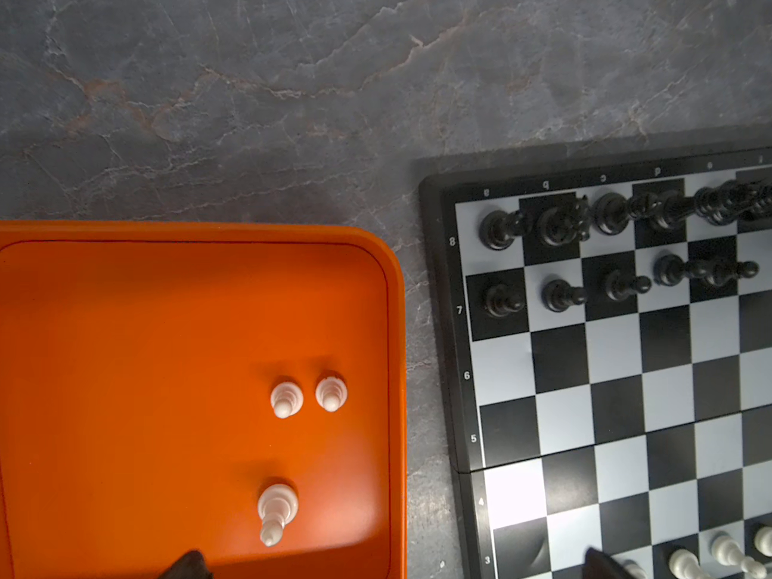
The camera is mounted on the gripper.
Input: Splitting the image down the middle, would the left piece hold less or more of the orange tray seen at <61, 362> than the right piece?
Output: more
Input: In standard image coordinates, is the x value of the black pawn seen at <562, 296> greater than half the image width?
Output: yes
